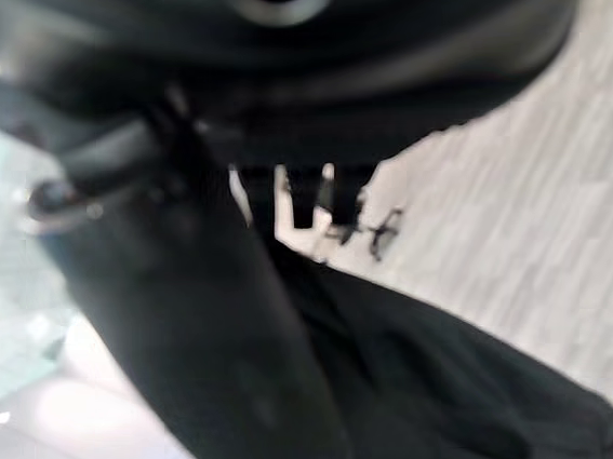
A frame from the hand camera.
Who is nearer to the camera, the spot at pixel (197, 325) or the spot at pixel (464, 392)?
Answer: spot at pixel (197, 325)
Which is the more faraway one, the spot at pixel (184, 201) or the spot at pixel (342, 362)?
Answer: spot at pixel (342, 362)
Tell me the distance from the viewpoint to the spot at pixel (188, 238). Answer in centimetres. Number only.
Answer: 7.0
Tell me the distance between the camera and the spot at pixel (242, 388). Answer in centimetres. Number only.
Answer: 8.4
